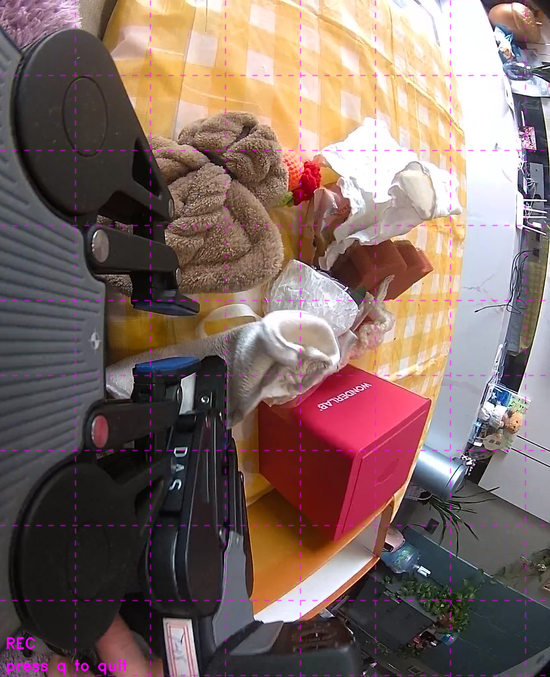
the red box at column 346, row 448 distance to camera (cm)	21
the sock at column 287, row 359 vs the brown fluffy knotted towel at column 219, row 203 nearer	brown fluffy knotted towel
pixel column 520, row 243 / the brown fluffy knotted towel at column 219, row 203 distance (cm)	174
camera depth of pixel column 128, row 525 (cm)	6
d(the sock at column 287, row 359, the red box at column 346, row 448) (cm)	8
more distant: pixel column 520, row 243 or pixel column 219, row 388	pixel column 520, row 243
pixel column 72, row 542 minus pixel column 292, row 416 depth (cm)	-20
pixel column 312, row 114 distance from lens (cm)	22
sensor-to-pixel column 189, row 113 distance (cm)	17
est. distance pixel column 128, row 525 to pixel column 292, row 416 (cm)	19
